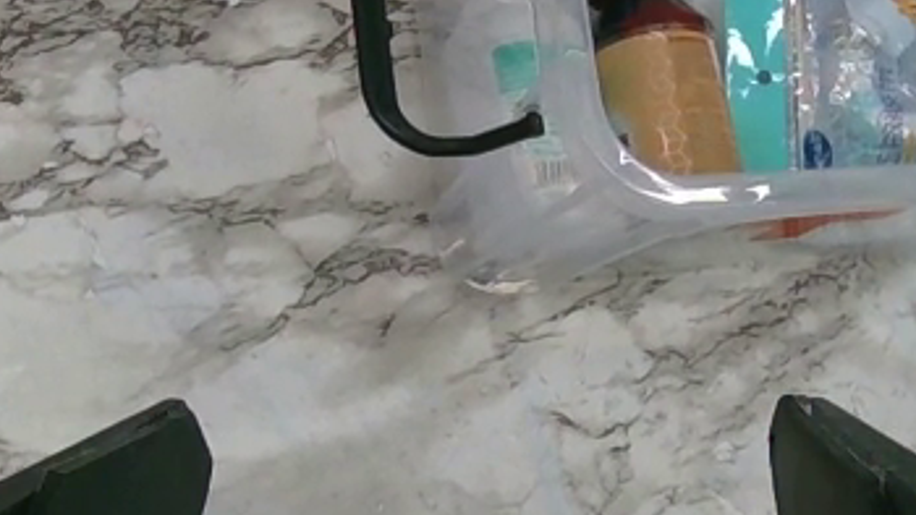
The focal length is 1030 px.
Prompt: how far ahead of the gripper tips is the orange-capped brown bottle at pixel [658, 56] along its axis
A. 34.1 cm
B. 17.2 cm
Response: B. 17.2 cm

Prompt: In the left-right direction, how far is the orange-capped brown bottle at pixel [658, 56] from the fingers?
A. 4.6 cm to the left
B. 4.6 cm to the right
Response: B. 4.6 cm to the right

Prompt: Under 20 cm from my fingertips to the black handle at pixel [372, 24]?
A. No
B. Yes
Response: B. Yes

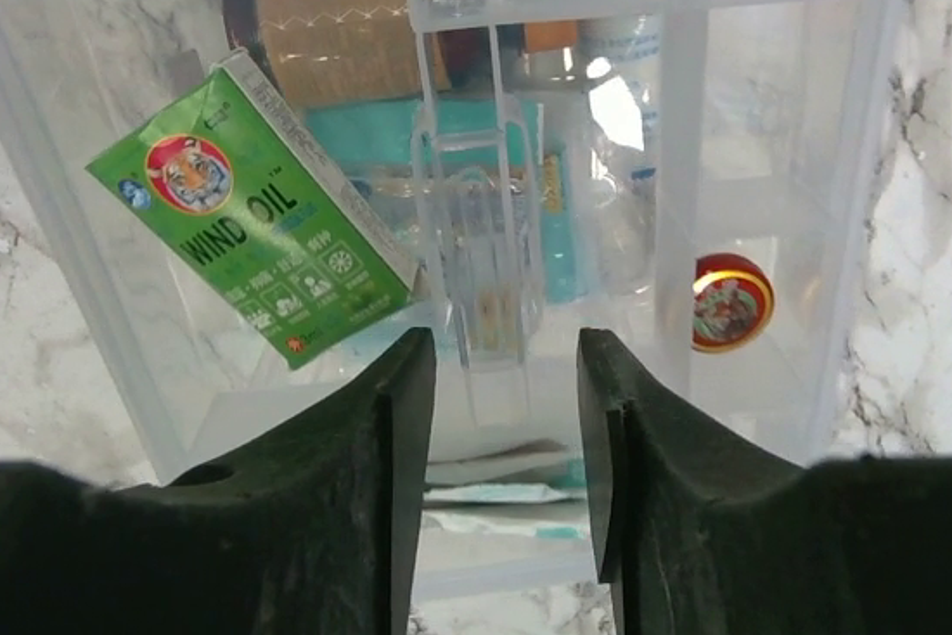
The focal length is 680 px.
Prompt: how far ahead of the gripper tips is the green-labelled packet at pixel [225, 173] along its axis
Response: 0.9 cm

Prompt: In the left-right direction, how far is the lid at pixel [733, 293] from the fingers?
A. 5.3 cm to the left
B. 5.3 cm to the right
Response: B. 5.3 cm to the right

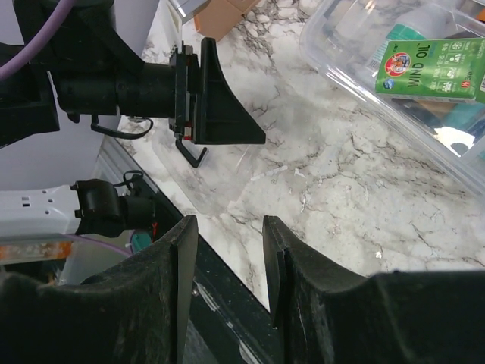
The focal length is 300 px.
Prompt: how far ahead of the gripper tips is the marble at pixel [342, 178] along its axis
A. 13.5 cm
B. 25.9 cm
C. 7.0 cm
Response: A. 13.5 cm

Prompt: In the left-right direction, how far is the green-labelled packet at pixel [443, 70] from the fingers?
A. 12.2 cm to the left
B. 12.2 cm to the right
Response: B. 12.2 cm to the right

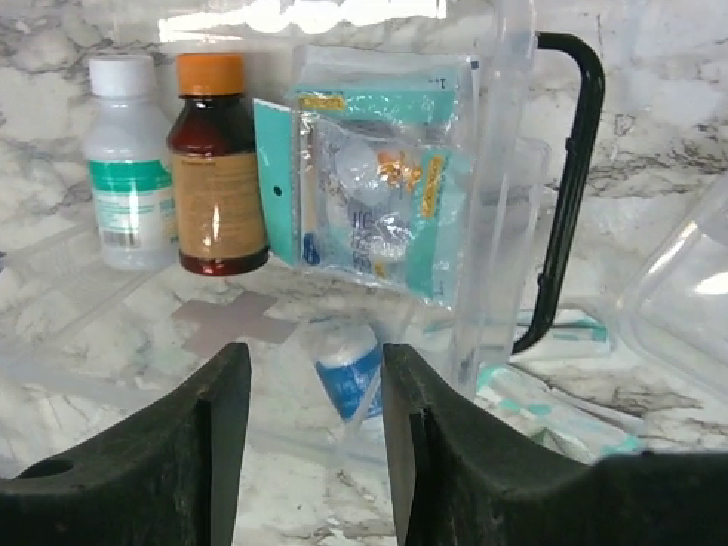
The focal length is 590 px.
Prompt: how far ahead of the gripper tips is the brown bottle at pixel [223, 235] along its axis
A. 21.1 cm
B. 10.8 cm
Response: B. 10.8 cm

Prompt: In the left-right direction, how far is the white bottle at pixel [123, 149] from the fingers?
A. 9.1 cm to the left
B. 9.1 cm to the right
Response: A. 9.1 cm to the left

